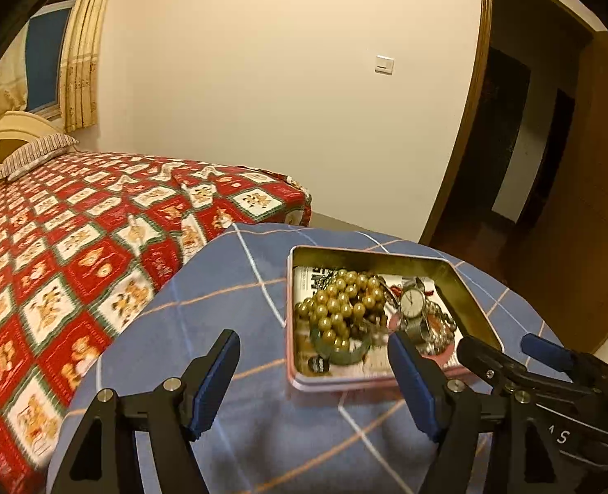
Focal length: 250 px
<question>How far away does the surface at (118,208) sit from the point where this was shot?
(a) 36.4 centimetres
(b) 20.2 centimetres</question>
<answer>a</answer>
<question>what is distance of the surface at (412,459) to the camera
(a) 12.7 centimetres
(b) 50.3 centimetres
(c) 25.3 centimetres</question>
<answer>a</answer>
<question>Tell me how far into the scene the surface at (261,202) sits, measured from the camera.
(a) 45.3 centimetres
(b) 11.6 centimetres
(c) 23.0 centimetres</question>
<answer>a</answer>
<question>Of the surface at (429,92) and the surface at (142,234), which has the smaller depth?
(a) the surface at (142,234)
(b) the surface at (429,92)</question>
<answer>a</answer>
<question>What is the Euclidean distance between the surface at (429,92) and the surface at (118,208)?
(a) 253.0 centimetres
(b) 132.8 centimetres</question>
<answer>b</answer>
